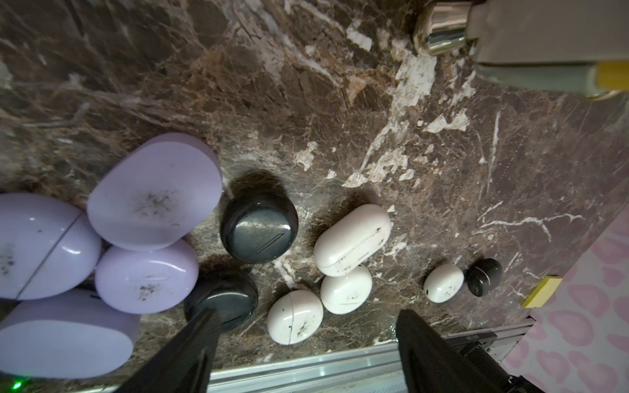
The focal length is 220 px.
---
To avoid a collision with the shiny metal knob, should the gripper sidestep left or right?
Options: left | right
left
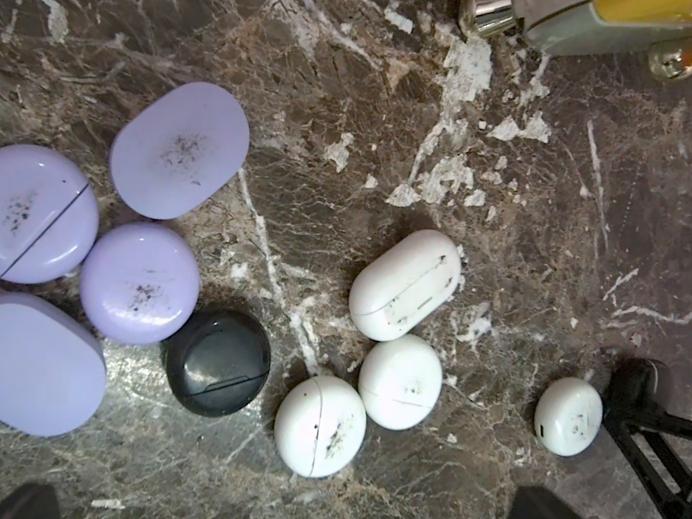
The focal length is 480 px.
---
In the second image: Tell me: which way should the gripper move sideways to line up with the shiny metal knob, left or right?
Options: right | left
right
